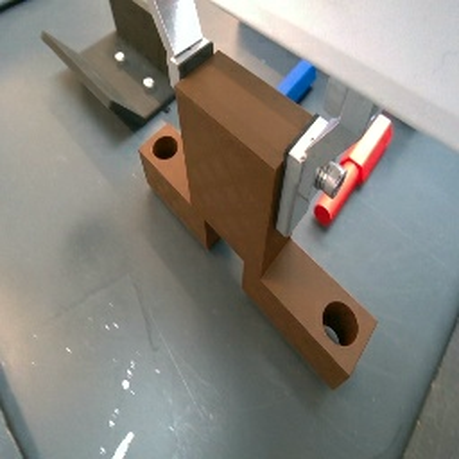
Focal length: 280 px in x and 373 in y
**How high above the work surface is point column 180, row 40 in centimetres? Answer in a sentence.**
Point column 180, row 40 is 11.3 cm above the work surface.

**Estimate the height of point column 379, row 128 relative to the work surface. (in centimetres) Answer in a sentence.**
Measured up from the work surface, point column 379, row 128 is at 2.0 cm.

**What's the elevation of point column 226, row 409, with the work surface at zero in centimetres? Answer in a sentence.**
Measured up from the work surface, point column 226, row 409 is at 0.0 cm.

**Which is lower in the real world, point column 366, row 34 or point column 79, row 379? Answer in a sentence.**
The one that's lower is point column 79, row 379.

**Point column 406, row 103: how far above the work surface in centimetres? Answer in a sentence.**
Point column 406, row 103 is 14.2 cm above the work surface.

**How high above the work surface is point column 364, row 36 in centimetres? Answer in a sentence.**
Point column 364, row 36 is 14.8 cm above the work surface.

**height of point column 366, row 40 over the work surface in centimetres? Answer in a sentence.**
Point column 366, row 40 is 14.7 cm above the work surface.

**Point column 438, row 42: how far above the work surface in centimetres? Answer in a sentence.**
Measured up from the work surface, point column 438, row 42 is at 15.2 cm.

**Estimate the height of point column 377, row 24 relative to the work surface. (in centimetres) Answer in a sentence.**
Measured up from the work surface, point column 377, row 24 is at 15.0 cm.

